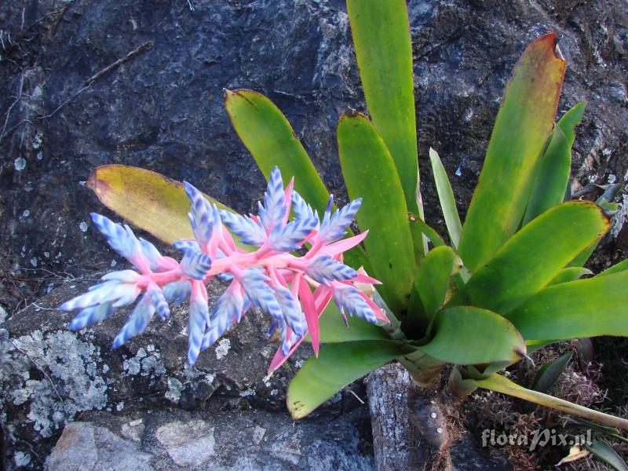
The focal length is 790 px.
Is the green leaf near (x=512, y=153)'s width under 2.6 centimetres? Answer: no
What depth would a depth sensor at the camera report for the pink flower stalk? Answer: approximately 62.3 centimetres
Tell me the distance between the pink flower stalk near (x=241, y=268) and the green leaf near (x=512, y=153). Answer: approximately 37.9 centimetres
At what distance from the camera does the green leaf near (x=512, y=153) appear? Answer: approximately 85.9 centimetres
